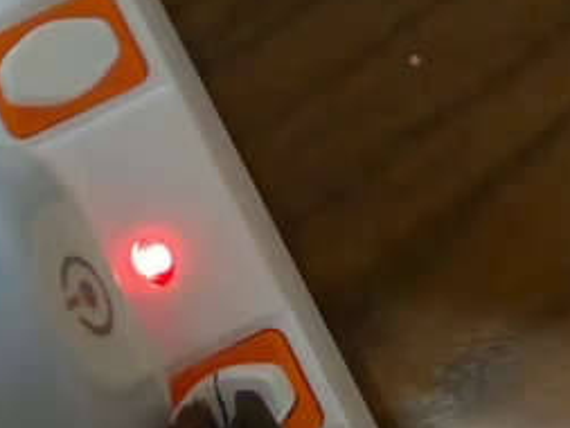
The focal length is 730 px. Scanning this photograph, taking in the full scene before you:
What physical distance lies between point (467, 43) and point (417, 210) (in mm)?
27

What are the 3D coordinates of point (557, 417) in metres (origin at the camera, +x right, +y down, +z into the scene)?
(0.041, 0.031, 0.119)

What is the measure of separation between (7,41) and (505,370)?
0.090m

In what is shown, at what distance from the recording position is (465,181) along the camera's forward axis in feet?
0.384

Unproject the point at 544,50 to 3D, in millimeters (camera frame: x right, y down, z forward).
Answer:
(38, -25, 114)

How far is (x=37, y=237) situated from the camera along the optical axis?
0.075 m

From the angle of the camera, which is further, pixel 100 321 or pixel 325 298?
pixel 325 298

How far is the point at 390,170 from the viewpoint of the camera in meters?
0.119

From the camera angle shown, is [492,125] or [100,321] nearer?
[100,321]

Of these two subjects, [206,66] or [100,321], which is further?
[206,66]

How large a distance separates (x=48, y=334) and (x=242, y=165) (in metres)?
0.053

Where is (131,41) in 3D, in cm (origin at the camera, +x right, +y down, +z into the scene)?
(-2.2, -2.5, 10.3)

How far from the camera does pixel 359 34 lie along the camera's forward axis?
118 millimetres

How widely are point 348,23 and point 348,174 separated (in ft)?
0.079

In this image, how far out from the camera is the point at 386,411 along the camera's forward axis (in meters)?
0.123

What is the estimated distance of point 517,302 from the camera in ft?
0.386

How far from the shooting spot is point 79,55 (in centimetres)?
10.2

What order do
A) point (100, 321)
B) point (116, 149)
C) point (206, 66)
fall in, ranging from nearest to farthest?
1. point (100, 321)
2. point (116, 149)
3. point (206, 66)

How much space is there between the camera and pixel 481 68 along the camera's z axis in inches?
4.54

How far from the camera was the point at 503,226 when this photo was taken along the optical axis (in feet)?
0.384

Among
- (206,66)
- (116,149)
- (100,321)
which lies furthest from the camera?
(206,66)
